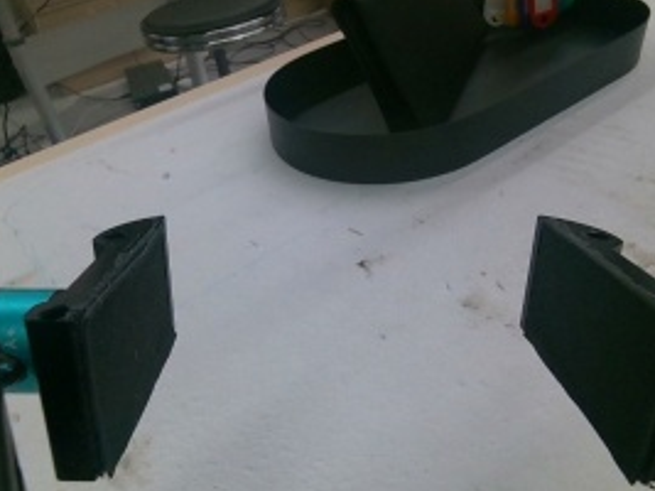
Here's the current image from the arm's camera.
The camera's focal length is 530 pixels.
what is distance of the point at (145, 40) to the camera
Measure in cm. Roughly is fine. Digits only. 110
Length of the straight line joining the point at (467, 62) and the point at (145, 40)? Measure in cm. Roughly is fine. Digits only. 91
Which is nearest the camera out of the point at (472, 273) and the point at (393, 77)? point at (472, 273)
Tell me the distance from the camera to the point at (138, 391). Measure in cm. Roughly is fine. Digits only. 9
Work out how far the point at (459, 106) is from the camera's viewpoint. Measure in cm. Roughly is fine. Digits only. 36
Are the camera and the point at (467, 62) separated by more than 60 centimetres? Reply YES or NO. NO
how far is it the point at (472, 273) to the point at (393, 77)
Measure in cm. Roughly is fine. Digits only. 12
